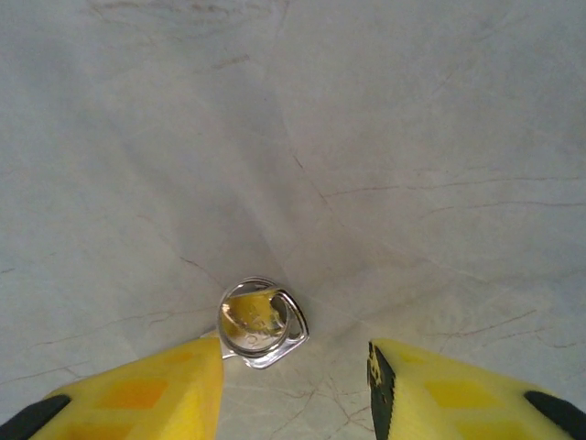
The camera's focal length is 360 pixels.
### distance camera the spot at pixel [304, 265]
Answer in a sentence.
The camera is 10.0 cm from the spot at pixel [304, 265].

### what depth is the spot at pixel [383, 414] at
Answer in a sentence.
Its depth is about 7.9 cm.

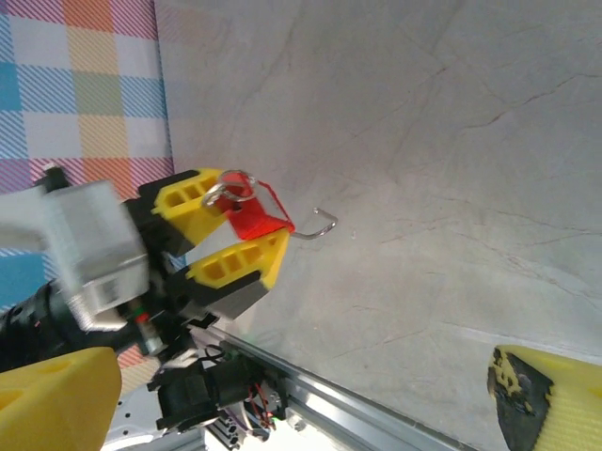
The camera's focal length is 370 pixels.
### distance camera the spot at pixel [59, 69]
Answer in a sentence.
The camera is 71.6 cm from the spot at pixel [59, 69].

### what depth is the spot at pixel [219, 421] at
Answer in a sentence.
Its depth is about 66.2 cm.

